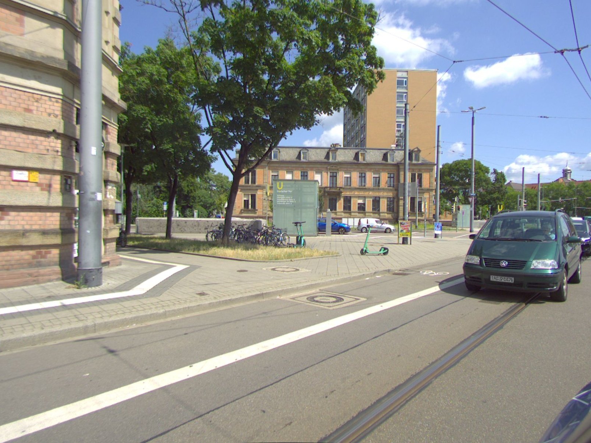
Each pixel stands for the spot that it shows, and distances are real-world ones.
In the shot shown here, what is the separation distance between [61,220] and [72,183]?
756 millimetres

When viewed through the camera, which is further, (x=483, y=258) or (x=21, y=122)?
(x=483, y=258)

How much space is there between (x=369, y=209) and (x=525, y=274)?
59370 millimetres

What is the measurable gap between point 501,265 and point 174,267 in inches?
287

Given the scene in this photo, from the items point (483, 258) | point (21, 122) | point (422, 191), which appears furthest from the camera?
point (422, 191)

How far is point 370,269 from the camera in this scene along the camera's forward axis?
1030cm

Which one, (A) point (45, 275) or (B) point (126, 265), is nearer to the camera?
(A) point (45, 275)

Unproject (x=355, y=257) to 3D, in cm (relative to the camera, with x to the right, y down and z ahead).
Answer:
(218, 126, 1333)

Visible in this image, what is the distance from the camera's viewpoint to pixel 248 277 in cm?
837

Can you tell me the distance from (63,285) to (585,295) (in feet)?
32.6

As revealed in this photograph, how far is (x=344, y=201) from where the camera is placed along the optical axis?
71.7 metres

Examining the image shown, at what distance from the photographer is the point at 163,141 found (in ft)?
63.7

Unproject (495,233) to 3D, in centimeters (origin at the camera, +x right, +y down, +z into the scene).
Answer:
(497, 28, 922)

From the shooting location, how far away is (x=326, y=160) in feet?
213

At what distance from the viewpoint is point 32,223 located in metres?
6.64

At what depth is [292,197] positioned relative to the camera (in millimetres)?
27709

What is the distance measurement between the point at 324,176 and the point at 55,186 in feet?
195

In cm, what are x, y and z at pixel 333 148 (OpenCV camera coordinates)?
(677, -1250, 6516)

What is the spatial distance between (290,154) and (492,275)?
60.5m

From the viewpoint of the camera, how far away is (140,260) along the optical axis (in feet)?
36.4

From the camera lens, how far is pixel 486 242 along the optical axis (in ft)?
25.4

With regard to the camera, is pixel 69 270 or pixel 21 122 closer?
pixel 21 122

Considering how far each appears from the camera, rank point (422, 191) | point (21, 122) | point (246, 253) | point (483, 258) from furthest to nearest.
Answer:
point (422, 191) → point (246, 253) → point (483, 258) → point (21, 122)
